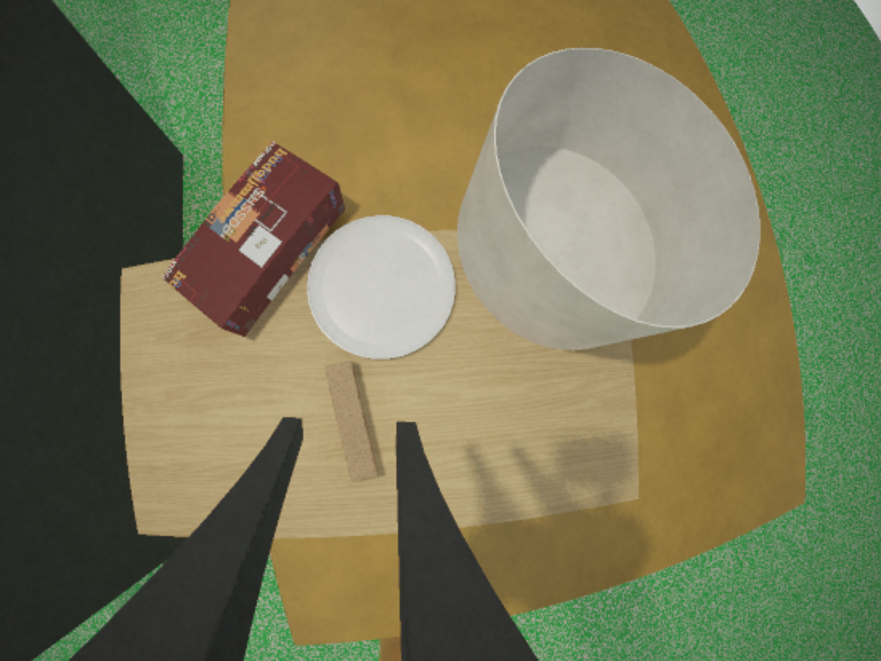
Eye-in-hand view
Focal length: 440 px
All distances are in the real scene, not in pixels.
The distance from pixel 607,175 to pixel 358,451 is 40.3cm.
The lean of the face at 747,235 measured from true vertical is 0°.
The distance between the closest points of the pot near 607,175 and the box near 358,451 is 13.7cm.
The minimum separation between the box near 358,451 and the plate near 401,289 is 0.7cm.
